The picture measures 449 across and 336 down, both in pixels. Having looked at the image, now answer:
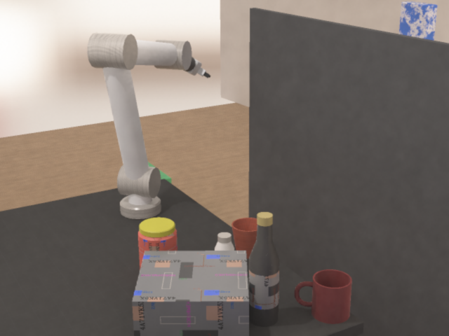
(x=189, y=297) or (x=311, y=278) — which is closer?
(x=189, y=297)

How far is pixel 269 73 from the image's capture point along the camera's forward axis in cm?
209.8

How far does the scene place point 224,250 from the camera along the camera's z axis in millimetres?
1492

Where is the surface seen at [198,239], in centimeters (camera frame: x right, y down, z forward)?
(-6.7, 18.4, 172.6)

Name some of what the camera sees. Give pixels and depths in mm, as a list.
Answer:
- box (192,294): 1294 mm
- bottle (264,275): 1311 mm

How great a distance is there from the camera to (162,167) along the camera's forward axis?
4.92m

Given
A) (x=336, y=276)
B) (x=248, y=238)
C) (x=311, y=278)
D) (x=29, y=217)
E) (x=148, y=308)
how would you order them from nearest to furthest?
(x=148, y=308)
(x=336, y=276)
(x=248, y=238)
(x=29, y=217)
(x=311, y=278)

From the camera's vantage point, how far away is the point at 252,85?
7.209ft

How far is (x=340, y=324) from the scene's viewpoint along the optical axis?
4.452 feet

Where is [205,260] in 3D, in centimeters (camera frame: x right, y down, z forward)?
(-4.1, 19.4, 142.5)

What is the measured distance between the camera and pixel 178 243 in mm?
1708

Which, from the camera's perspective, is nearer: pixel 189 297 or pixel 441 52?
pixel 189 297

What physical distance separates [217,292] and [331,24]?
2.771 ft

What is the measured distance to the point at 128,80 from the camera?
1661mm

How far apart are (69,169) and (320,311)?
12.448 ft

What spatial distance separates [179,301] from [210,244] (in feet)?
1.43

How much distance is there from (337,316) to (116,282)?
1.647 ft

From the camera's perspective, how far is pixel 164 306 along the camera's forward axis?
127.4cm
